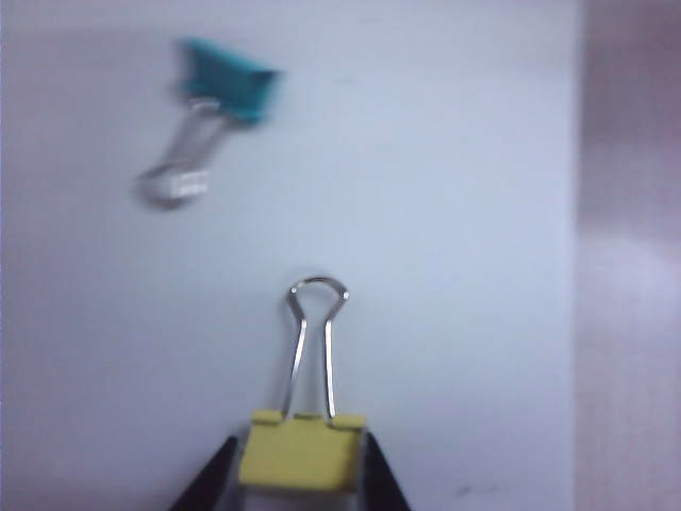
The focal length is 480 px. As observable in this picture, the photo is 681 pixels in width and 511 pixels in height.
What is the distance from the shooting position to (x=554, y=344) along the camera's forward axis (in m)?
0.114

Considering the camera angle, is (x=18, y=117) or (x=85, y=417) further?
(x=18, y=117)

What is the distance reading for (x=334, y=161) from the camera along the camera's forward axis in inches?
5.10

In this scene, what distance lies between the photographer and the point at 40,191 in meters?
0.134

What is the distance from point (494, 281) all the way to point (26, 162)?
0.132m

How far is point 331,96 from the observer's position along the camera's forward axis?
13.5cm

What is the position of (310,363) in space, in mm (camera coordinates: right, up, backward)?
(-10, -26, -117)

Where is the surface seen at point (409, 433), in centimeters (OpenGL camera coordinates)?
(1.4, -4.1, -11.2)

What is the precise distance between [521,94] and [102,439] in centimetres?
13.8

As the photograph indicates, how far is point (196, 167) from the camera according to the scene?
0.131 metres

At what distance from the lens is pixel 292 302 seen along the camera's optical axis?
0.391ft

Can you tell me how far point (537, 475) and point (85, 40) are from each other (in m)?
0.170

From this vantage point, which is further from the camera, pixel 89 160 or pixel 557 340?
pixel 89 160

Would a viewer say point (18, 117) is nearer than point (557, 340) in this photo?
No

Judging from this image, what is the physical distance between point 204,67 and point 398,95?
0.053 m

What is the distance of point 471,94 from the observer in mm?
131

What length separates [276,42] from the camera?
0.141 metres
